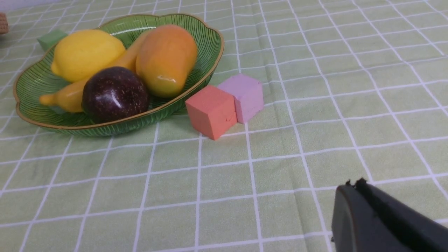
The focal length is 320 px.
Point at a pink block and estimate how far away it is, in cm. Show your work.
Position in the image: (242, 86)
Edges: (233, 75), (256, 113)
Size in pixels = sqrt((256 - 233)^2 + (113 - 75)^2) = 44 px
Real size: about 4.6 cm
Distance from the camera = focal length * real size / size in pixels = 320 * 4.6 / 44 = 33.5 cm
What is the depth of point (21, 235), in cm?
26.4
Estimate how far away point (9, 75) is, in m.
0.48
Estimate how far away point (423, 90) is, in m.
0.33
